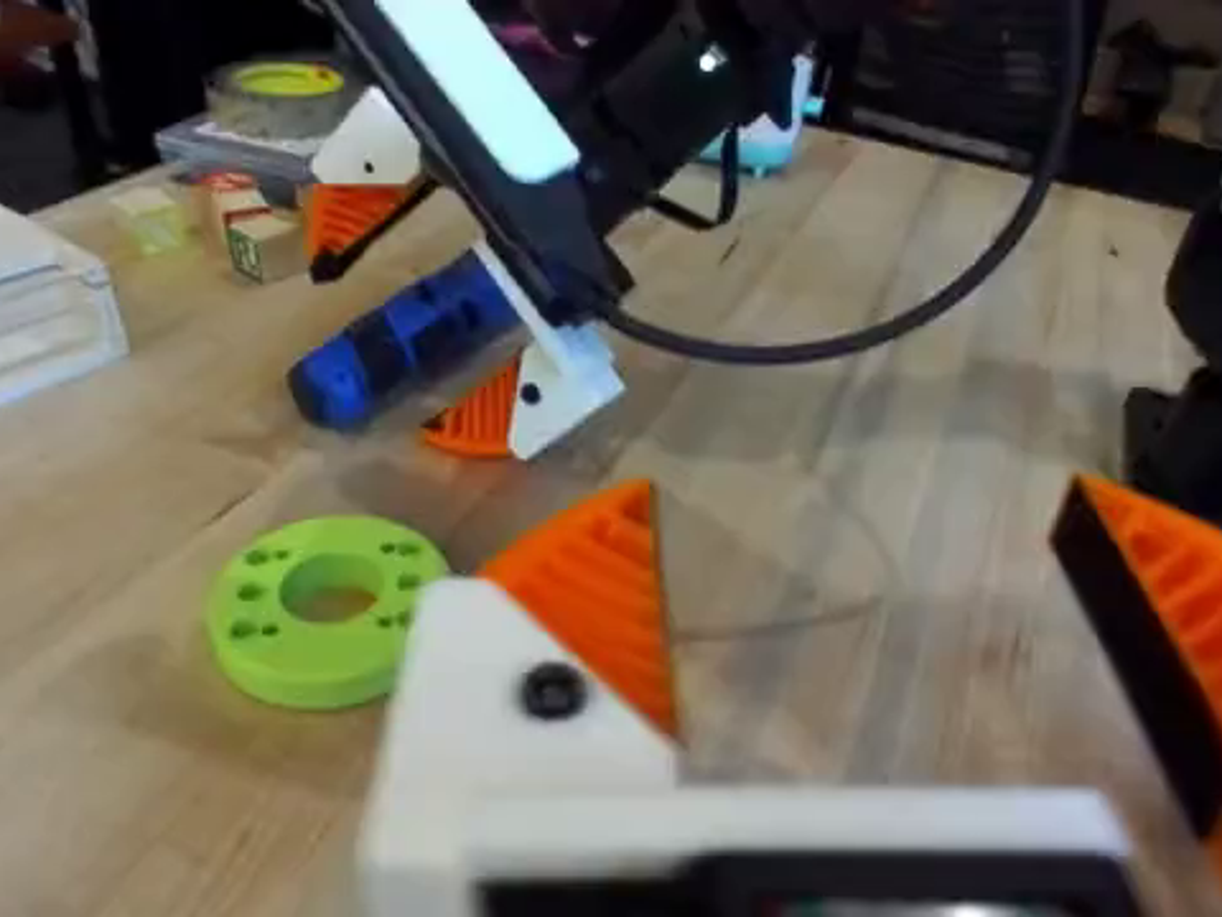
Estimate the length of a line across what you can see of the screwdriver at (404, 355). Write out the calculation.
True span ≈ 5.1 cm
Endpoints: (373, 308), (426, 389)
Span in pixels = √((426 − 373)² + (389 − 308)²) = 97 px
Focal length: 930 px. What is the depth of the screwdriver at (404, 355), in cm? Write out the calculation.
Depth = focal length × true span / span in pixels = 930 × 5.1 / 97 = 48.9 cm
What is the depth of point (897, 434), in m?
0.515
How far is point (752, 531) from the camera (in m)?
0.436
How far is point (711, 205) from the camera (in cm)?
75.3
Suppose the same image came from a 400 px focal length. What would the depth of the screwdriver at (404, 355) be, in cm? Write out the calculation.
Depth = focal length × true span / span in pixels = 400 × 5.1 / 97 = 21.0 cm
